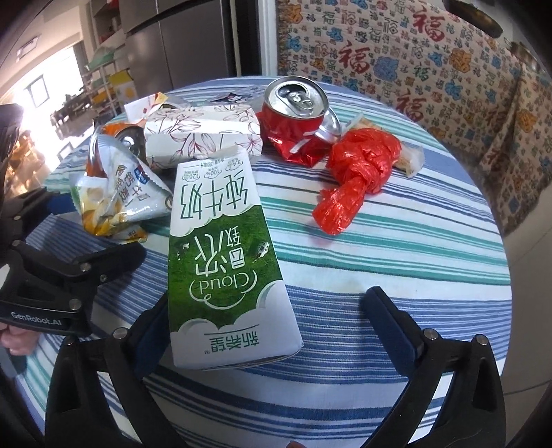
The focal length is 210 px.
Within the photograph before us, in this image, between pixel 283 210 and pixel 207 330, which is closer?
pixel 207 330

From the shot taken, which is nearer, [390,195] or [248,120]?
[248,120]

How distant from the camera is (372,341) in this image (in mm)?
93

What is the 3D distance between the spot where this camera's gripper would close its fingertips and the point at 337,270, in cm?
3.9

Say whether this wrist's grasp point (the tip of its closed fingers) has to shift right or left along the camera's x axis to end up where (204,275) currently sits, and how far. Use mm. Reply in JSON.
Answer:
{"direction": "left", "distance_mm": 28}

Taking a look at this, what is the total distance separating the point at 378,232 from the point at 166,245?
0.14 metres

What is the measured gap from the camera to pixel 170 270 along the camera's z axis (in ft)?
0.26

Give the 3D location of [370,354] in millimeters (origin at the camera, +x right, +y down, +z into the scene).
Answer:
(50, 66, 89)

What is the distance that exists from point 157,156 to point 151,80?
132.8 cm

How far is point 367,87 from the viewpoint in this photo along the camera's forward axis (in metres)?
0.60

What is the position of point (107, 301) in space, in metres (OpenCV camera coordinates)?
(-0.111, 0.049, 0.104)

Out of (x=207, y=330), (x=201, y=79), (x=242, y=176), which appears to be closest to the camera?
(x=207, y=330)

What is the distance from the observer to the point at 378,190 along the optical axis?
148 mm

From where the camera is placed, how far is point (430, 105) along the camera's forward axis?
516mm

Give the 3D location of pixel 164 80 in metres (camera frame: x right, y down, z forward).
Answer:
(-0.618, -0.834, 0.863)

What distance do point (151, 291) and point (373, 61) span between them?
841mm

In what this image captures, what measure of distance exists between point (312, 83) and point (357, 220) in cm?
12.6

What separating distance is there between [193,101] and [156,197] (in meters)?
0.27

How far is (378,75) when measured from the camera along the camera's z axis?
539mm

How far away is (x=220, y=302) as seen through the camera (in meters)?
0.07

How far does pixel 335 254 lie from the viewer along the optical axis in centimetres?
12.5

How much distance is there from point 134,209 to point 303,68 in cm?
82.9

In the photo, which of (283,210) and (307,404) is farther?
(283,210)

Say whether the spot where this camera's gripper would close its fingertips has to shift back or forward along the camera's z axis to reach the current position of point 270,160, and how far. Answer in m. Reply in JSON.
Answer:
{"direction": "forward", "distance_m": 0.051}

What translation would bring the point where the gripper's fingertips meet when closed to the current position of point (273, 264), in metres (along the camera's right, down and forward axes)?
(-0.001, -0.023, -0.049)

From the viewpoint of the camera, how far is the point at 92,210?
4.19 inches

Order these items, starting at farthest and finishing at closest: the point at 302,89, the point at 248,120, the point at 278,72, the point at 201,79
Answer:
the point at 201,79
the point at 278,72
the point at 302,89
the point at 248,120
